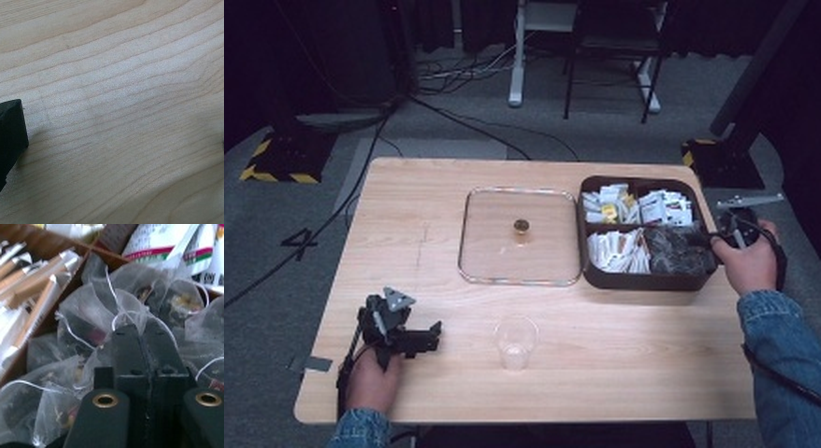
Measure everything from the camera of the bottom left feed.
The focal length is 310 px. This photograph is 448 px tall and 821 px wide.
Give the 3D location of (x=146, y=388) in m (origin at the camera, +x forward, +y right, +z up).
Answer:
(0.080, 0.009, -0.014)

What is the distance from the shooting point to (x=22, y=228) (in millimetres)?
198

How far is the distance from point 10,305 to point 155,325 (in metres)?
0.088

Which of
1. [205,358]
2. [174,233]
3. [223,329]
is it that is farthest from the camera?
[174,233]

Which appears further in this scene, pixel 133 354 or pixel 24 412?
pixel 24 412

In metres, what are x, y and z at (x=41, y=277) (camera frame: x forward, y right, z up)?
(0.175, -0.041, 0.034)

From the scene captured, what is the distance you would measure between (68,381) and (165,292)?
0.223ft

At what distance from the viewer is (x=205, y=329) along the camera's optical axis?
0.486 feet

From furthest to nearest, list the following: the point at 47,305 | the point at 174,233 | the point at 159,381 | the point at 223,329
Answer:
the point at 174,233
the point at 47,305
the point at 223,329
the point at 159,381

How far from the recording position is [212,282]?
18.2cm

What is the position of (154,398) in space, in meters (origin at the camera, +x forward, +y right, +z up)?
(0.080, 0.011, -0.016)

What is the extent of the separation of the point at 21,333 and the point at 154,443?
10.6 cm

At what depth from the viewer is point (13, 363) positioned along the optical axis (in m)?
0.158

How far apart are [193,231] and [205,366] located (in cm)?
9.3

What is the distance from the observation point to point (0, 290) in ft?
0.602

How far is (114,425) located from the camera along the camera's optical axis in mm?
63

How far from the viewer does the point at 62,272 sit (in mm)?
174

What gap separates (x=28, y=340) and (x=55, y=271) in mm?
44

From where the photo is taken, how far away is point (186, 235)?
7.09 inches

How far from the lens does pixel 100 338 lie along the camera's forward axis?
162 millimetres

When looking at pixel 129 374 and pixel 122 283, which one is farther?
pixel 122 283

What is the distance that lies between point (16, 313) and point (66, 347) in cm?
3.4

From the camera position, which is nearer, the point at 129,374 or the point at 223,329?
the point at 129,374
